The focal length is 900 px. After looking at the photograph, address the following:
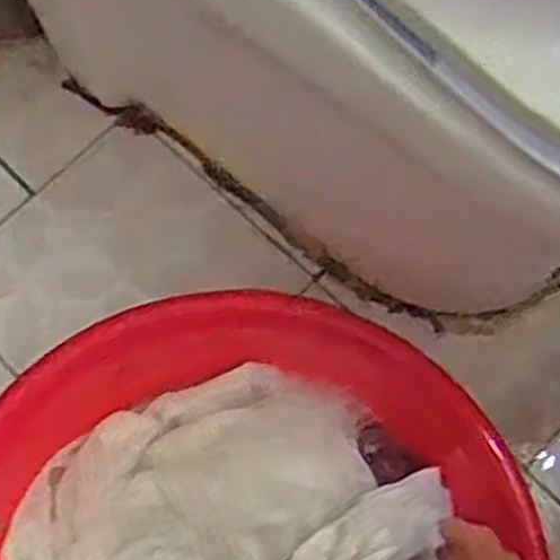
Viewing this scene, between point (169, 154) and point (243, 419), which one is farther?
point (169, 154)

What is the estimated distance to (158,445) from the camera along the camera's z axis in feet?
2.200

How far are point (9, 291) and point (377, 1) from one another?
0.506 meters

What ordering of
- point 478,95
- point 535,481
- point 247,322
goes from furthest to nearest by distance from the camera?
point 535,481 > point 247,322 > point 478,95

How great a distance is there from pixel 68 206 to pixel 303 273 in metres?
0.221

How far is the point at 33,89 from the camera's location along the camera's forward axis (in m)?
0.877

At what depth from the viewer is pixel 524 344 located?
0.774m

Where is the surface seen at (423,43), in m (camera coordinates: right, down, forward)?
(0.064, -0.105, 0.400)

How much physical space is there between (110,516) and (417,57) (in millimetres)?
413

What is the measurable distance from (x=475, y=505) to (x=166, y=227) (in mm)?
356

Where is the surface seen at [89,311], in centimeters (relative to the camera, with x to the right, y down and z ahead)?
(-16.5, 2.7, 78.3)

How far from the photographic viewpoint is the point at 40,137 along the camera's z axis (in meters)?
0.847

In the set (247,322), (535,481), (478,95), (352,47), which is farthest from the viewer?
(535,481)

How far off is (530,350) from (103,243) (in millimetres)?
386

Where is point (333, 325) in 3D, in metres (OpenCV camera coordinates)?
(0.038, 0.033, 0.638)

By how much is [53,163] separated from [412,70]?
49.7 centimetres

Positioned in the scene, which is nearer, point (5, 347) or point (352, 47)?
point (352, 47)

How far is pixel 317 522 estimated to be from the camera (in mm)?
647

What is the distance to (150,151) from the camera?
32.32 inches

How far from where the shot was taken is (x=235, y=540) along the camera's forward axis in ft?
2.140

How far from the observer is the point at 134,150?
2.686ft

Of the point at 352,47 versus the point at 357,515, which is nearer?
the point at 352,47

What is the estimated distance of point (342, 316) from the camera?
634 mm
